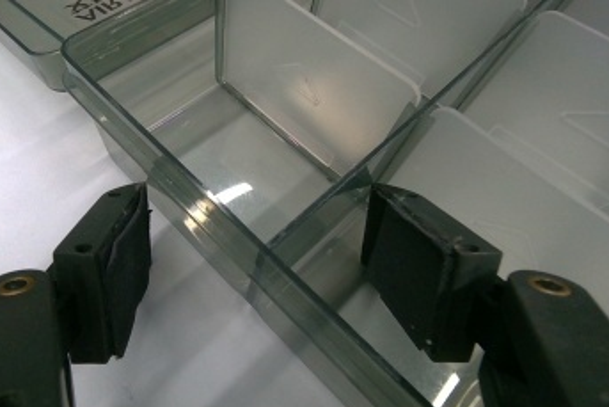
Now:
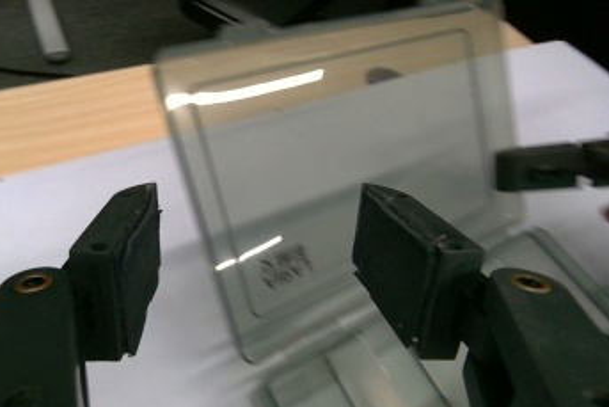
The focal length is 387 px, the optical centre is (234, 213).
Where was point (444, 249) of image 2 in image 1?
on the gripper
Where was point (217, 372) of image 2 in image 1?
[58, 140]
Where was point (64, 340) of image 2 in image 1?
on the gripper
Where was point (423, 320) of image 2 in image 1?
on the gripper
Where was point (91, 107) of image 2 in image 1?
out of view
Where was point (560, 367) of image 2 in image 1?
on the gripper
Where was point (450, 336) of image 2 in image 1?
on the gripper
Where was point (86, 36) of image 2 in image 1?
out of view
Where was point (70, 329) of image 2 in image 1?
on the gripper
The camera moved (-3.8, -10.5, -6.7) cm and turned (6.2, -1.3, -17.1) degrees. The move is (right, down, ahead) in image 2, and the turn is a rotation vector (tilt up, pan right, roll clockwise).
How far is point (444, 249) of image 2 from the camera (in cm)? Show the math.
Match in image 1: it moves with the camera, so can't triangulate
Depth by eye ~ 7.4 cm
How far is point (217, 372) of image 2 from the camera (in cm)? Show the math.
Match in image 1: (58, 140)
Lens distortion: small
With the camera's turn undone = (58, 140) rotated by (-6.2, 1.3, 17.1) degrees = (94, 137)
Shift in y = 137 - 372 = -235 px
Pixels from centre = 137 - 213 = -76 px
Depth = (focal length * move down - pixels from centre * move ahead) / shift = (387 * (-10.5) - (-76) * (-6.7)) / (-235) = (-4063.5 - 509.2) / (-235) = -4572.7 / (-235) = 19.5 cm
